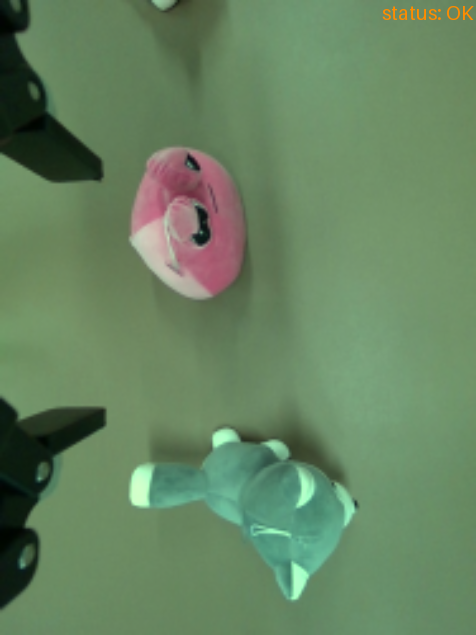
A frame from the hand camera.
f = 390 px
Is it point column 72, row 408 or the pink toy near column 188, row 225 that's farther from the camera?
The pink toy near column 188, row 225
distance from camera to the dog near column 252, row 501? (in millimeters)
428 mm
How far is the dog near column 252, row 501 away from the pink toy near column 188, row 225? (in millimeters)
308 mm
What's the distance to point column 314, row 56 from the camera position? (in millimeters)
531 mm
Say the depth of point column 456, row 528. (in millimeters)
496 mm
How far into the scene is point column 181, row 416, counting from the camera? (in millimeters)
581 mm
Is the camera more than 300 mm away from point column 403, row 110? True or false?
True
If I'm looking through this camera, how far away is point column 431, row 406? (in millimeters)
501 mm
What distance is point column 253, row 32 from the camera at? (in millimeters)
550 mm
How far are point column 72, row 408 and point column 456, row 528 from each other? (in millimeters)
532 mm
